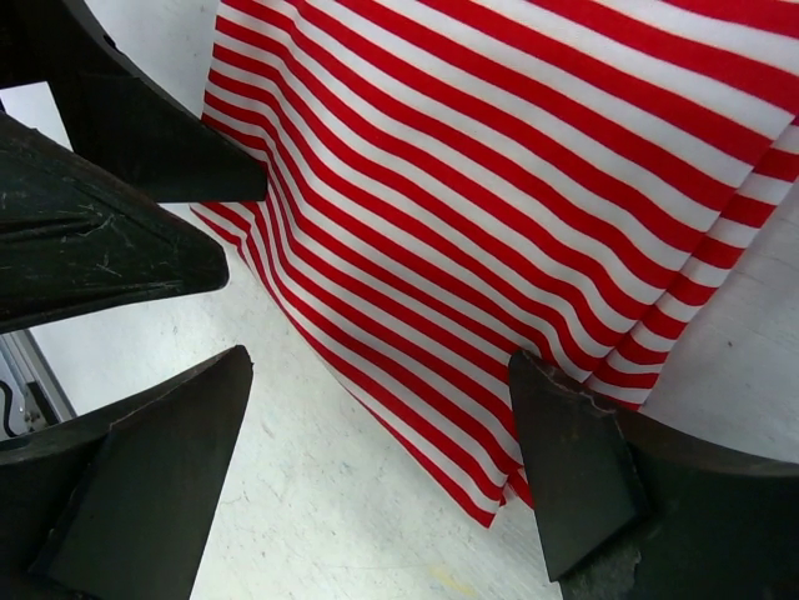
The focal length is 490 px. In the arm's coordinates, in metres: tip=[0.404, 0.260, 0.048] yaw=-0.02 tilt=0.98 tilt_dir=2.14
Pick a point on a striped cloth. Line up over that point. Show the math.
Striped cloth: at (542, 175)
Where the gripper would land: (421, 350)
Gap right in the picture ≈ 0.042 m
Gap up in the picture ≈ 0.054 m
Picture right, in the arm's axes = (cos(yaw), sin(yaw)) = (cos(-0.02), sin(-0.02)) = (1.000, -0.020)
Picture up, in the arm's axes = (-sin(yaw), cos(yaw)) = (0.020, 1.000)
Move = gap right × picture right + gap up × picture up = 0.042 × (1.000, -0.020) + 0.054 × (0.020, 1.000) = (0.043, 0.053) m
Goal = tip + move = (0.404, 0.260) + (0.043, 0.053) = (0.447, 0.313) m
Length of the move = √(0.043² + 0.053²) = 0.068 m
Lined up to begin with (within 0.02 m)? 0.068 ≥ 0.02, so no
